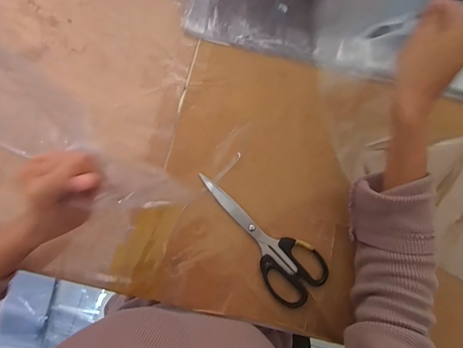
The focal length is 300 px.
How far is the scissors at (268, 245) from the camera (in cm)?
36.5
